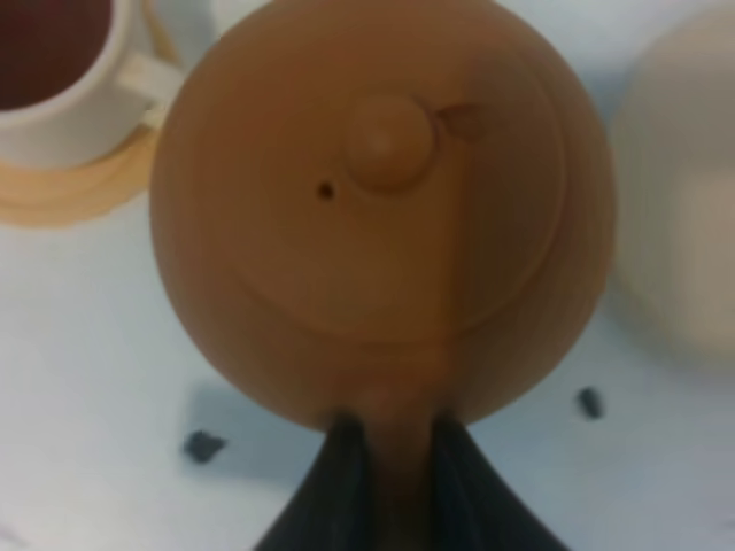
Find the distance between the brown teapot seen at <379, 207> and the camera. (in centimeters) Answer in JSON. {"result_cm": 12.8}
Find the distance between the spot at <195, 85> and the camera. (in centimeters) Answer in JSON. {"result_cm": 13.4}
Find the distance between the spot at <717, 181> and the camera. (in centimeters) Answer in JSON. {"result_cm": 20.8}
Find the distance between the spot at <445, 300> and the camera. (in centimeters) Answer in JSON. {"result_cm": 12.6}
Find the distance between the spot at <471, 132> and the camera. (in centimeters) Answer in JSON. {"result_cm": 13.3}
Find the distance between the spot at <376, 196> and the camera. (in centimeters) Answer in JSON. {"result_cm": 12.8}
